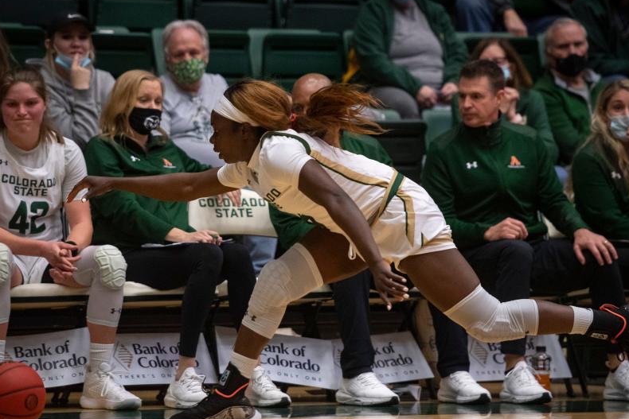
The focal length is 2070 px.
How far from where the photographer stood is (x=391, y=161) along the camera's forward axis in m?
11.6

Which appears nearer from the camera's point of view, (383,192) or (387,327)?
(383,192)

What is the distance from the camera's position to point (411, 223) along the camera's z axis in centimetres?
763

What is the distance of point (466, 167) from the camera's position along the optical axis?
11099 mm

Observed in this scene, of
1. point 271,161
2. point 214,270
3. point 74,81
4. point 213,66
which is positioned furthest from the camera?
point 213,66

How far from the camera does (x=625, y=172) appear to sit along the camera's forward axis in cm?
1185

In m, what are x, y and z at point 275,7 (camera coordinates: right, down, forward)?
(-0.32, -1.62, 16.53)

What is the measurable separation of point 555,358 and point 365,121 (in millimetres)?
4160

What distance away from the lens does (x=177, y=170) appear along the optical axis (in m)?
11.1

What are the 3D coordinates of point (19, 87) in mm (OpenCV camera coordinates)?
(-1456, -605, 10194)

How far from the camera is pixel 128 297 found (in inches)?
401

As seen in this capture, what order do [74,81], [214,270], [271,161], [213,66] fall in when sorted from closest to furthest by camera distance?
[271,161] < [214,270] < [74,81] < [213,66]

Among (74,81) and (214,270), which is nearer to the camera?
(214,270)

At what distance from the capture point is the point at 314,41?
14.9 metres

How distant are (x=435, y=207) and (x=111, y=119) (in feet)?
11.1

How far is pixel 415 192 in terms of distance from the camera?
7858 mm

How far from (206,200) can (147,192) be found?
295cm

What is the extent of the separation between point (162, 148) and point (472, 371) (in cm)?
213

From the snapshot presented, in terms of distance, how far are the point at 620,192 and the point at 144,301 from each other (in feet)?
10.1

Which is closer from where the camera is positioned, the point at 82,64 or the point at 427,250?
the point at 427,250

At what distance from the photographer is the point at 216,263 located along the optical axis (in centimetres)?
995

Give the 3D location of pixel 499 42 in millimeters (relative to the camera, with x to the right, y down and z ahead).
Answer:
(1207, -1090, 13482)

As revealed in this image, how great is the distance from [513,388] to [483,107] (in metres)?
1.64
